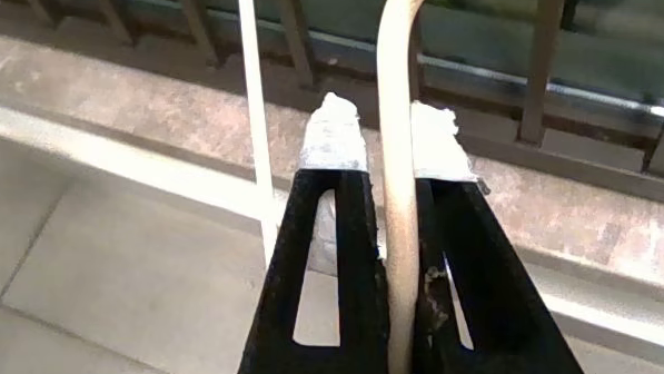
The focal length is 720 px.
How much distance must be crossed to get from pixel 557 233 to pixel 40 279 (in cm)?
83.1

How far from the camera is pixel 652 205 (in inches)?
30.46

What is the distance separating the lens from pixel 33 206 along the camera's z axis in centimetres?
123.8

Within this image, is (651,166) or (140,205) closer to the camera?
(651,166)

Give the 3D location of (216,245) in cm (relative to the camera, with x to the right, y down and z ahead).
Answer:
(-18.6, 9.3, 114.7)

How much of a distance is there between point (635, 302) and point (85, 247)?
83.5cm

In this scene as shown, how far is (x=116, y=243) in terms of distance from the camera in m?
1.179

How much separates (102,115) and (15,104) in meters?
0.154

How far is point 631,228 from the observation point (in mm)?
768

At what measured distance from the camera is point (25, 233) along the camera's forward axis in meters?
1.219

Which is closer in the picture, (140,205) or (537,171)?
(537,171)

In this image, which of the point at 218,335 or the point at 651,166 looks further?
the point at 218,335

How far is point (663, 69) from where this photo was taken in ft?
2.290

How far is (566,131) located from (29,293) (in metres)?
0.876

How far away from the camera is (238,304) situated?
1100 millimetres

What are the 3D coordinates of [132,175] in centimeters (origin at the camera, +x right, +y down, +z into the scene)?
(-32.0, -1.8, 114.4)

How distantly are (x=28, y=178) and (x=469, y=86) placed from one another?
83.6 cm

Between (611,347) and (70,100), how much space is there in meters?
0.807

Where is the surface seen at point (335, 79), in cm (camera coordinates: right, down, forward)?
(0.3, -12.8, 85.7)

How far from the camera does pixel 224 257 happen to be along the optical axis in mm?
1137

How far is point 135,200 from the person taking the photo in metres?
1.206
